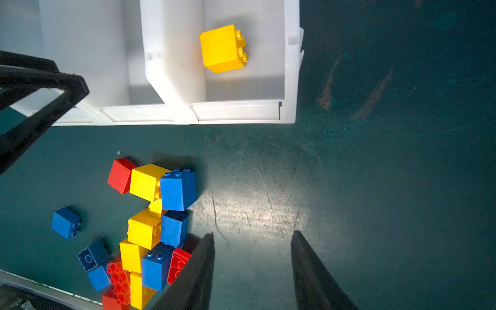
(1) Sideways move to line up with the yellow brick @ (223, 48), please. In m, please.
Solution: Left by 0.024 m
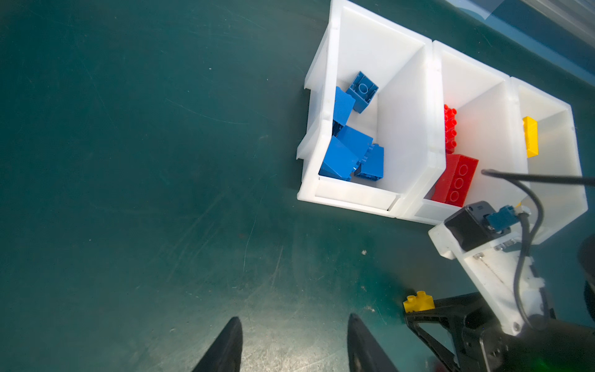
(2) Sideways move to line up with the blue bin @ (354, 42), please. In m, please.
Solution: Right by 0.068 m
